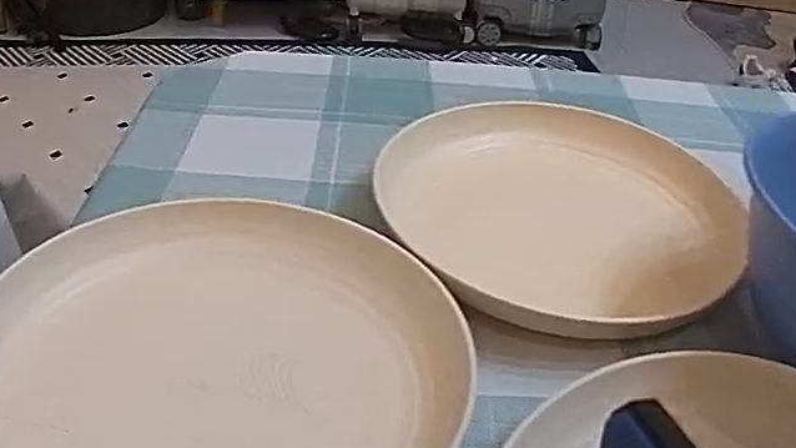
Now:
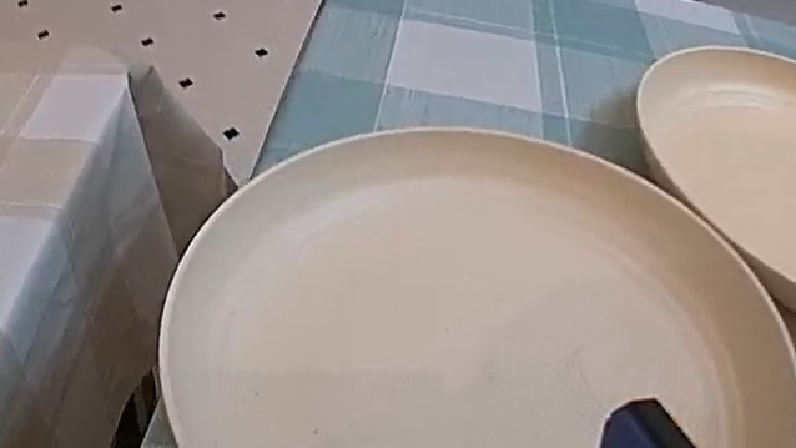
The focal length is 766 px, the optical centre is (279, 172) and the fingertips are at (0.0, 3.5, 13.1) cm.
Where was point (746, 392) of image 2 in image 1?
[438, 396]
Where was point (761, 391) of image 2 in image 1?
[447, 394]
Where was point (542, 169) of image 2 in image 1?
[277, 226]
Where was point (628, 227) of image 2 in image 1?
[350, 267]
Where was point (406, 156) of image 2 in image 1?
[158, 225]
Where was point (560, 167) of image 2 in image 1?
[293, 223]
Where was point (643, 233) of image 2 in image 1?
[363, 271]
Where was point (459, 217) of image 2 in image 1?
[209, 269]
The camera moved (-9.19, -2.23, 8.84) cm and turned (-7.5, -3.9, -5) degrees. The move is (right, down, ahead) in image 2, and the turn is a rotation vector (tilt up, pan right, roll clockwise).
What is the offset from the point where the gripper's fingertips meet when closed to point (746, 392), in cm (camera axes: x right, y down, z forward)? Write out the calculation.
Same point in image 1: (438, 396)
Lens distortion: too large to triangulate
Depth by eye ≈ 24.2 cm
Right of the camera ≈ 17.7 cm
Down from the camera ≈ 8.3 cm
Offset = (right, down, depth) - fingertips = (17.7, 8.3, 24.2) - (0.0, 3.5, 13.1) = (17.7, 4.8, 11.1) cm
Between the fingers? no
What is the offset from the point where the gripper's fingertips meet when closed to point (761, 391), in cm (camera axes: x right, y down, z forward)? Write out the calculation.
Same point in image 1: (447, 394)
Lens distortion: too large to triangulate
Depth by eye ≈ 23.6 cm
Right of the camera ≈ 18.0 cm
Down from the camera ≈ 8.2 cm
Offset = (right, down, depth) - fingertips = (18.0, 8.2, 23.6) - (0.0, 3.5, 13.1) = (18.0, 4.7, 10.5) cm
Between the fingers? no
